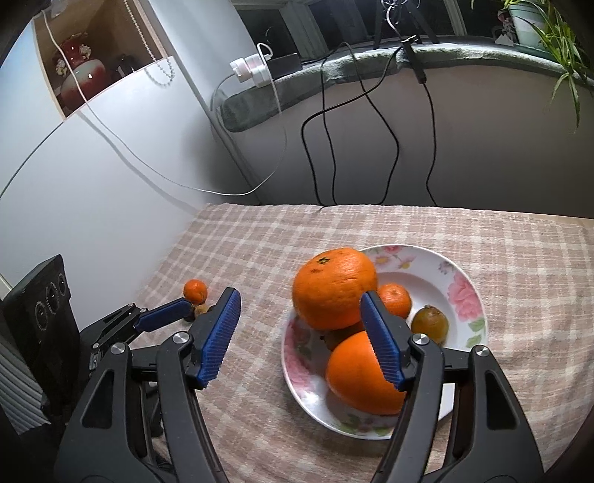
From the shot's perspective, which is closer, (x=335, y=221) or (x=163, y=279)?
(x=335, y=221)

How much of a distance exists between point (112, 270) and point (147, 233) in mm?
116

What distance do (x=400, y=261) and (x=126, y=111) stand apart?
0.566 m

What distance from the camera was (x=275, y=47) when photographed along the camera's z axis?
80.3 centimetres

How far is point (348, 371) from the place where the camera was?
0.129 meters

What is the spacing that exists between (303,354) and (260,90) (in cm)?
46.1

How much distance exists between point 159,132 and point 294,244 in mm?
406

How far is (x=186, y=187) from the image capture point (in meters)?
0.498

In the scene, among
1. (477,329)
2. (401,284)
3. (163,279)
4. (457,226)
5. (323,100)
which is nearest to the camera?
(477,329)

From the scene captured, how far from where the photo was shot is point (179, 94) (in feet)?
1.407

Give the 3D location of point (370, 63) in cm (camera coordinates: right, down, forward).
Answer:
(11.2, -26.6, 27.0)

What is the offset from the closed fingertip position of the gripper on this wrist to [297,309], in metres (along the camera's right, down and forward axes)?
(-0.002, 0.024, 0.049)

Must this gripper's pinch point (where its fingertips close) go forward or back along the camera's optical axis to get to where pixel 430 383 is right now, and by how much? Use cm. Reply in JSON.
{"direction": "back", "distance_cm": 8.0}

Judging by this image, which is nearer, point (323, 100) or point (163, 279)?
point (323, 100)

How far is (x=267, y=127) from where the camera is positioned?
0.465 m

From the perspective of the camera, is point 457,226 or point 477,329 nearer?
point 477,329

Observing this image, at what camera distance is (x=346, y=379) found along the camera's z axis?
128mm

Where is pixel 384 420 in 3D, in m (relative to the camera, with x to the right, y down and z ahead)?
(0.063, 0.137, 0.118)

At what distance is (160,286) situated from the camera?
0.388 meters

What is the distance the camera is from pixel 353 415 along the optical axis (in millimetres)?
131

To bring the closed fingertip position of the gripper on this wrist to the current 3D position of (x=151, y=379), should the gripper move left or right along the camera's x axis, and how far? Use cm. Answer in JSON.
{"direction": "left", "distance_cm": 5.6}

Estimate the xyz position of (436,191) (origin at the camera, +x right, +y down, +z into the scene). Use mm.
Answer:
(268, -84, 384)

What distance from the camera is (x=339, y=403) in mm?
145

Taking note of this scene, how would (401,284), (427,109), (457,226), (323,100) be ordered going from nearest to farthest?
(401,284)
(457,226)
(427,109)
(323,100)

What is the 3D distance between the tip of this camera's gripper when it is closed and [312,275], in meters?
0.043

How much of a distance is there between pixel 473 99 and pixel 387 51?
0.151 meters

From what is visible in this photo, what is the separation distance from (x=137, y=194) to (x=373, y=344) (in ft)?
1.654
